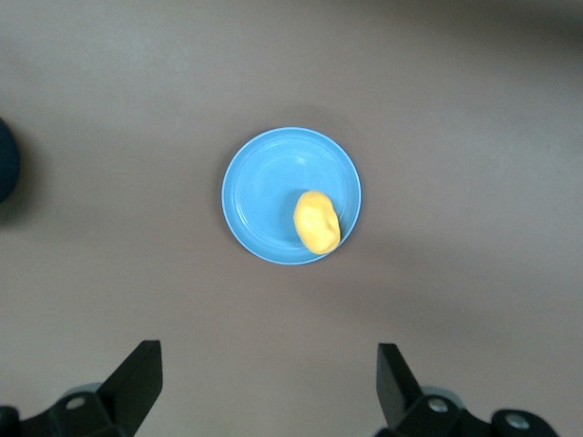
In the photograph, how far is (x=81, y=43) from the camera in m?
0.50

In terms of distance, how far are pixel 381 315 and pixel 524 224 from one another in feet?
0.86

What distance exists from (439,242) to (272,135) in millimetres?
299

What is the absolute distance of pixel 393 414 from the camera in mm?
122

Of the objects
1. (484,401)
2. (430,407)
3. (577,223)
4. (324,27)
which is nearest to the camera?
(430,407)

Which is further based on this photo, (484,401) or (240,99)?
(484,401)

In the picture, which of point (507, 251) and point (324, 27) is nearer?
point (324, 27)

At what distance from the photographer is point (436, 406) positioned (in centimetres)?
10.3

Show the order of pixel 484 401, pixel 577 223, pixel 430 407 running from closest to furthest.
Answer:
pixel 430 407
pixel 577 223
pixel 484 401

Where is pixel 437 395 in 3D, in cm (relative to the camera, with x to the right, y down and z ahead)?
(4.4, 5.3, 10.9)

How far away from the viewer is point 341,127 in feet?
1.73

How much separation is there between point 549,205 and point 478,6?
1.018ft

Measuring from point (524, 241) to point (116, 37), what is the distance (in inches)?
26.32

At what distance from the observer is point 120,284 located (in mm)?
571

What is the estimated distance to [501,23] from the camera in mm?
501

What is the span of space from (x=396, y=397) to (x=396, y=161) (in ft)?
1.50

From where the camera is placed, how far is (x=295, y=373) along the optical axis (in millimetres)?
602

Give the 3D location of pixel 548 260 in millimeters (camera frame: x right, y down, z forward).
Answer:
(405, 66, 568)

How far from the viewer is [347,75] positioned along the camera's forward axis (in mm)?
513

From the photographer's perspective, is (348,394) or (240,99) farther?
(348,394)

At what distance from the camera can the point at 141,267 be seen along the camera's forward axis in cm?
56.6

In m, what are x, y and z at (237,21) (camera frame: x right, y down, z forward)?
(-0.073, -0.269, 0.498)

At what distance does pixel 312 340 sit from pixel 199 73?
1.439 feet
